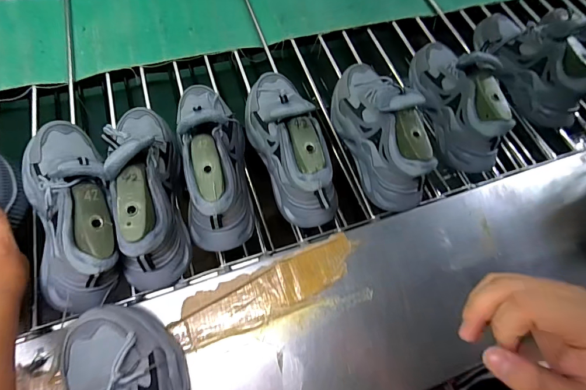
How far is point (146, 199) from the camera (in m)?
0.447
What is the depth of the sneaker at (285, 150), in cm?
55.4
